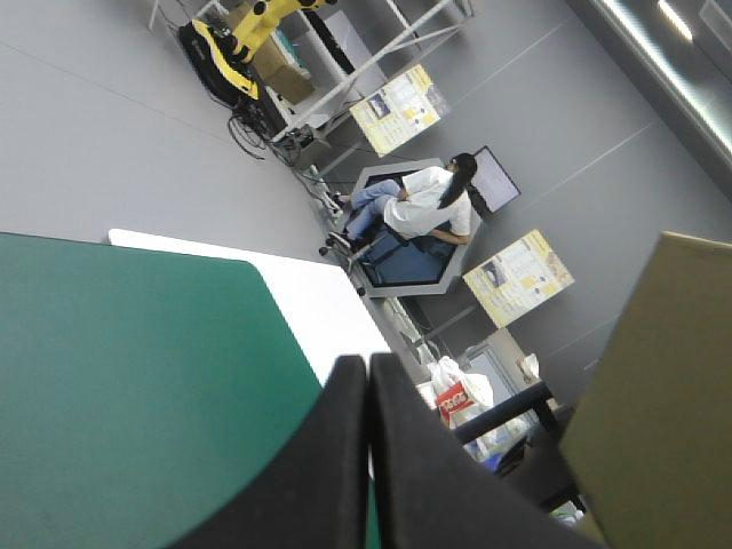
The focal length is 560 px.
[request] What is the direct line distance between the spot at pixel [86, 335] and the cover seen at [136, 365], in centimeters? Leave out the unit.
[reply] 6.3
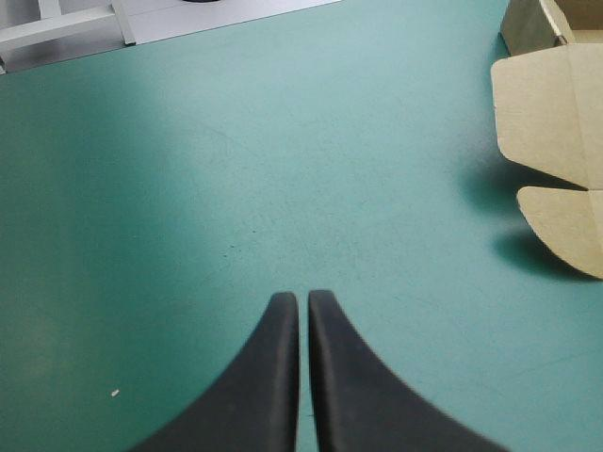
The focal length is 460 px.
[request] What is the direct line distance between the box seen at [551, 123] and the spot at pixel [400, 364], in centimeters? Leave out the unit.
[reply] 31.7
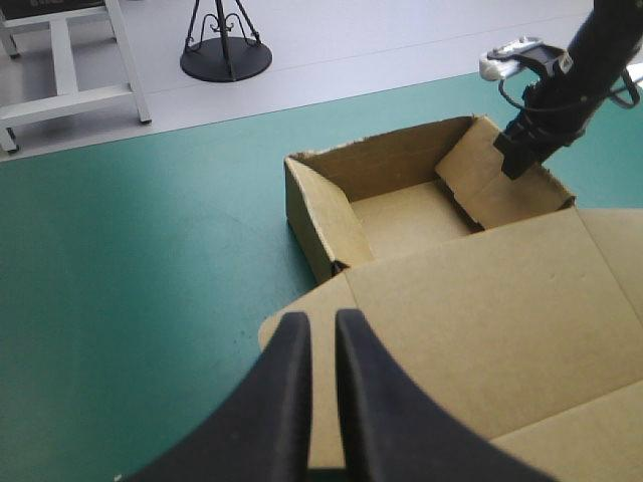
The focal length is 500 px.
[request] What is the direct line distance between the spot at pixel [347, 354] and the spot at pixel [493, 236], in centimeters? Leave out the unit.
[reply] 36.1
